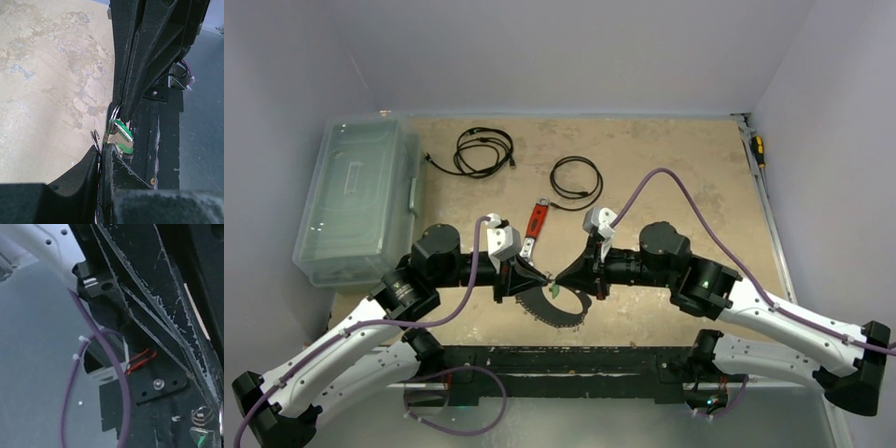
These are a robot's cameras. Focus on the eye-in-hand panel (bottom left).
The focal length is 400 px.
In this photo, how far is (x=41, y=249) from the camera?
0.44 metres

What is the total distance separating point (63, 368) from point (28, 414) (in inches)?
2.93

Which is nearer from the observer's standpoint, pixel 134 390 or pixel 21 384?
pixel 134 390

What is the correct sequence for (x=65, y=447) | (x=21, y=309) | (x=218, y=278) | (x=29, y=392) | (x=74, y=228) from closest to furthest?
(x=218, y=278) < (x=74, y=228) < (x=65, y=447) < (x=29, y=392) < (x=21, y=309)

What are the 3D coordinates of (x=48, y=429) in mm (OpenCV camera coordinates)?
(-76, 118, 536)

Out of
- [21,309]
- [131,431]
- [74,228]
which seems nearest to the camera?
[74,228]

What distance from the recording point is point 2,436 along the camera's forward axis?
570 millimetres

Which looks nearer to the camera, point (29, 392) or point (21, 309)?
point (29, 392)

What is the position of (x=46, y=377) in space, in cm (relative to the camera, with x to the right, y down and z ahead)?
(-8.5, 5.8, 59.0)

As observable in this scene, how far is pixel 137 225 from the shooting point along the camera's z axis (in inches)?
5.60

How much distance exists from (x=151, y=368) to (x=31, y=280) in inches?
12.98

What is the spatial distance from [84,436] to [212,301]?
0.38 meters

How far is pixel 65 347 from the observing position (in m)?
0.61

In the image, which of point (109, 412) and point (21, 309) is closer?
point (109, 412)

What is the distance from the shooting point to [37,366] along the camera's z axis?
24.10 inches

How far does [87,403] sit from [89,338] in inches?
4.02

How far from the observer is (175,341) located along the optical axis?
0.594ft

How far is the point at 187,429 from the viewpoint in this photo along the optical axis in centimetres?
43.9

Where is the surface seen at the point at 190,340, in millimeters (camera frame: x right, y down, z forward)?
(31, 2, 155)

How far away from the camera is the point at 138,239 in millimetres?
144

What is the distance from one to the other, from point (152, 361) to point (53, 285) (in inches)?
10.56

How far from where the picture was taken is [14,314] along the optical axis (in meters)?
0.71
